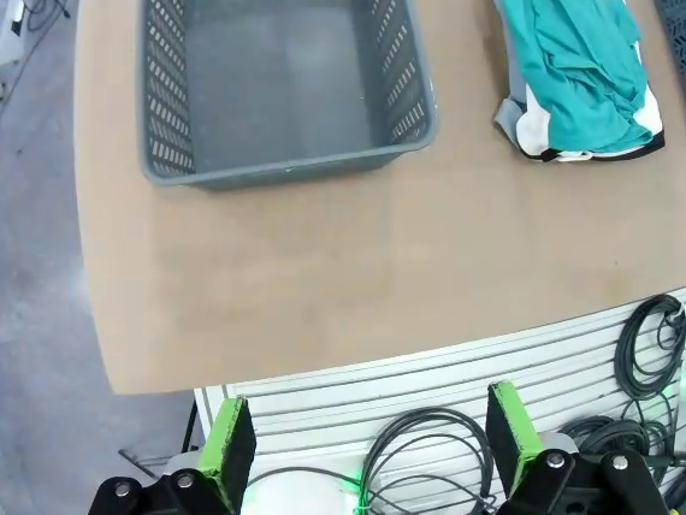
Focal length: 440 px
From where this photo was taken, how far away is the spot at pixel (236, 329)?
0.426 meters

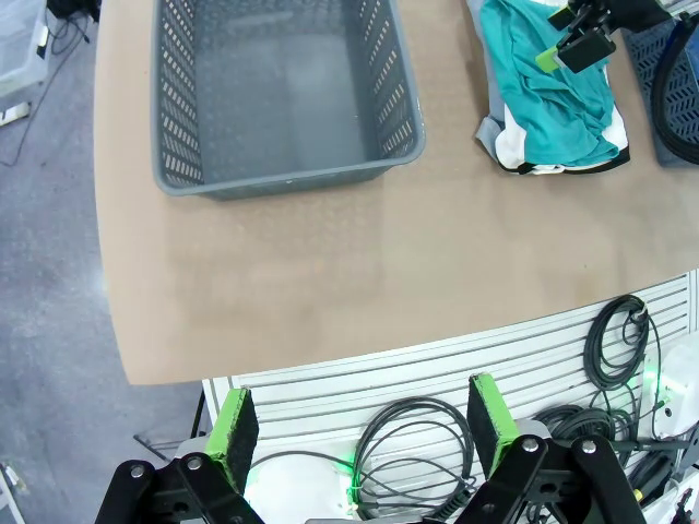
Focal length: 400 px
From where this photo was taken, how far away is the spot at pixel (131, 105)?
0.403 meters

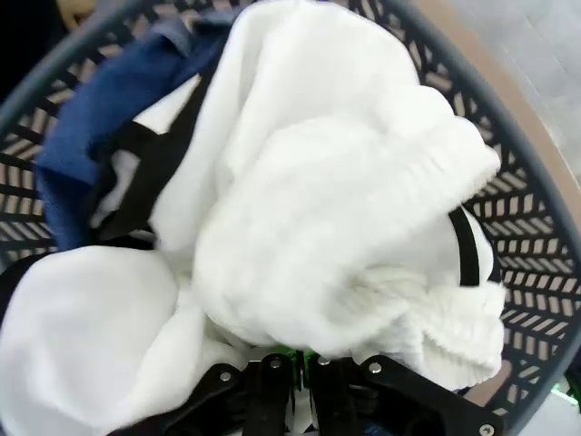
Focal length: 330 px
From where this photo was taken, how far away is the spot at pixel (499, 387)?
0.159 meters

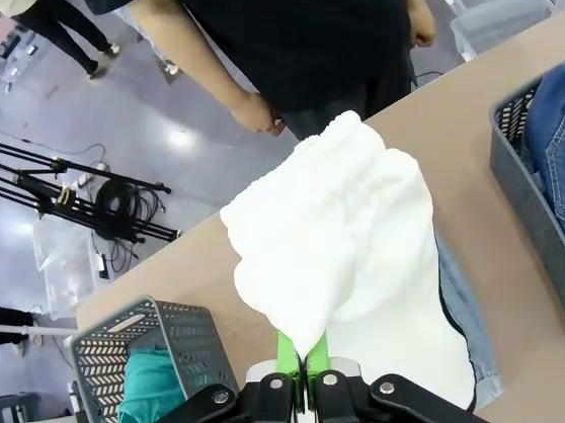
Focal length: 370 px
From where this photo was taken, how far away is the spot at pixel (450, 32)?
1.395 meters

